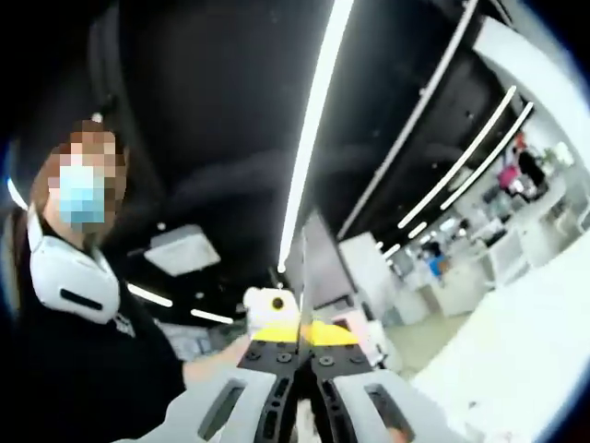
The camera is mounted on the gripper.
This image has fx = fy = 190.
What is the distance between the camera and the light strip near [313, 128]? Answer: About 161.6 cm.
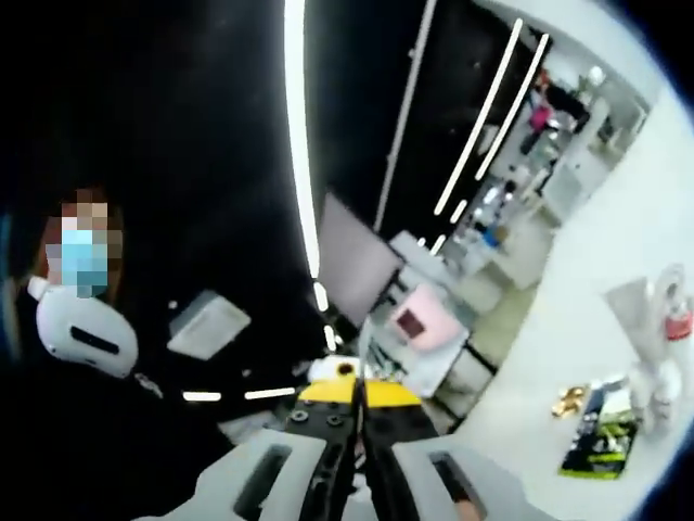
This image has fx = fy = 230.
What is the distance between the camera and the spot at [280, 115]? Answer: About 164.0 cm.
